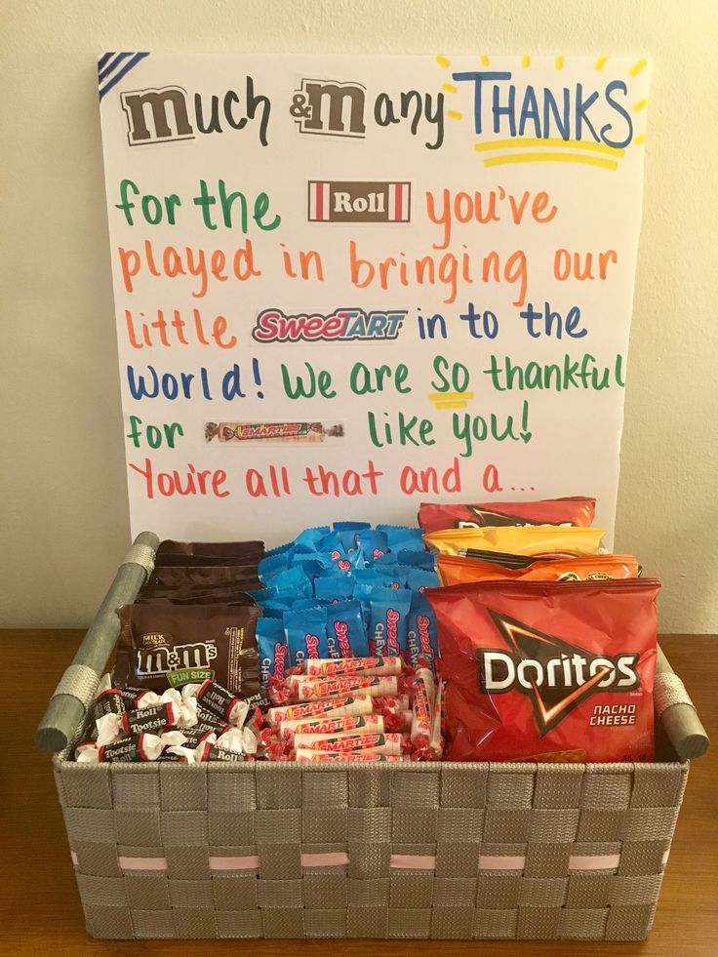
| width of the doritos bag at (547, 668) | 0.13 m |
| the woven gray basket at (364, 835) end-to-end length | 0.36 m |
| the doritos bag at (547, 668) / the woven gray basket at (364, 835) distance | 0.15 m |
